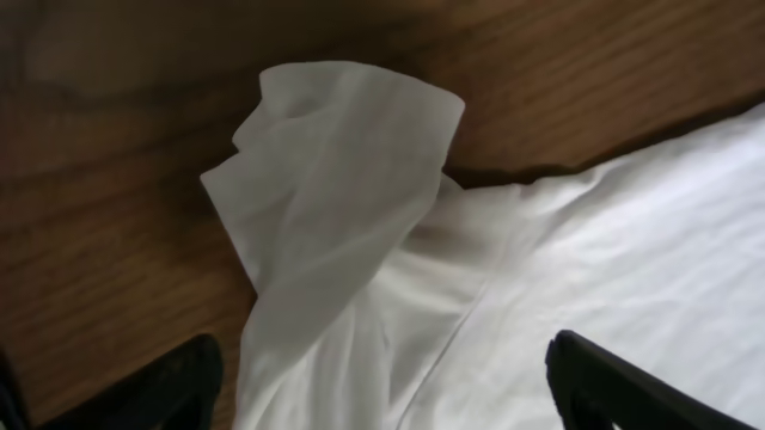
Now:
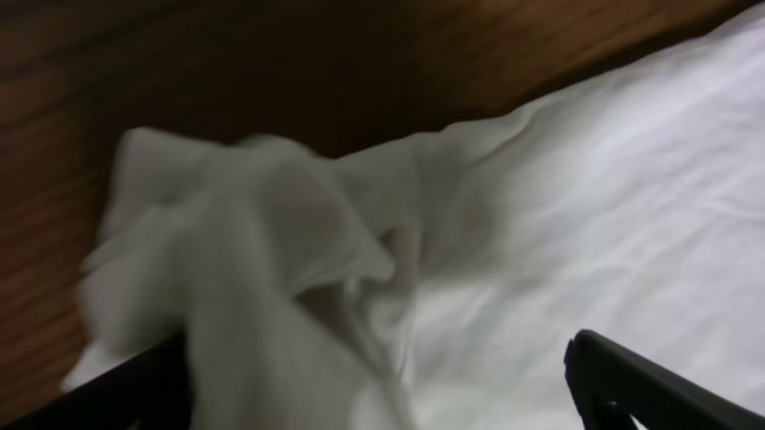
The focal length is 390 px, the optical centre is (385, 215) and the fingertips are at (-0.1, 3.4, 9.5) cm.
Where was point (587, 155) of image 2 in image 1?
[649, 207]
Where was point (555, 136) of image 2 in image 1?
[624, 191]
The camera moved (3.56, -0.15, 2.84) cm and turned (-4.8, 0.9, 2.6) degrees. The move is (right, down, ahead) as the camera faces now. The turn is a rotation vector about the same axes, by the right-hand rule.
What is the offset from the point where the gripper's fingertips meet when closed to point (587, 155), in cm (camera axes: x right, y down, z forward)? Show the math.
Same point in image 1: (649, 207)
Lens distortion: small
Corrected for the turn = (649, 207) rotated by (4.8, -0.9, -2.6) degrees = (640, 163)
Parallax in x = 640 - 587 = 53 px
Pixels from centre = 640 - 385 = 255 px
Depth = (focal length · move right - pixels from centre · move ahead) / parallax = (390 · 3.56 - 255 · 2.84) / 53 = (1388.4 - 724.2) / 53 = 664.2 / 53 = 12.5 cm
Right of the camera = (x - centre x) · depth / focal length = (587 - 385) · 12.5 / 390 = 6.5 cm
Down from the camera = (y - centre y) · depth / focal length = (155 - 215) · 12.5 / 390 = -1.9 cm
From the fingertips = (right, down, depth) - fingertips = (6.5, -1.9, 12.5) - (-0.1, 3.4, 9.5) = (6.6, -5.3, 3.0) cm
Between the fingers? no
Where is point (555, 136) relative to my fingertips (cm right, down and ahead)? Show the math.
Same point in image 1: (624, 191)
Lens distortion: small
Corrected for the turn = (624, 191) rotated by (4.8, -0.9, -2.6) degrees = (616, 148)
Parallax in x = 616 - 555 = 61 px
Pixels from centre = 616 - 385 = 231 px
Depth = (focal length · move right - pixels from centre · move ahead) / parallax = (390 · 3.56 - 231 · 2.84) / 61 = (1388.4 - 656.04) / 61 = 732.36 / 61 = 12.0 cm
Right of the camera = (x - centre x) · depth / focal length = (555 - 385) · 12.0 / 390 = 5.2 cm
Down from the camera = (y - centre y) · depth / focal length = (136 - 215) · 12.0 / 390 = -2.4 cm
From the fingertips = (right, down, depth) - fingertips = (5.2, -2.4, 12.0) - (-0.1, 3.4, 9.5) = (5.3, -5.8, 2.5) cm
Between the fingers? no
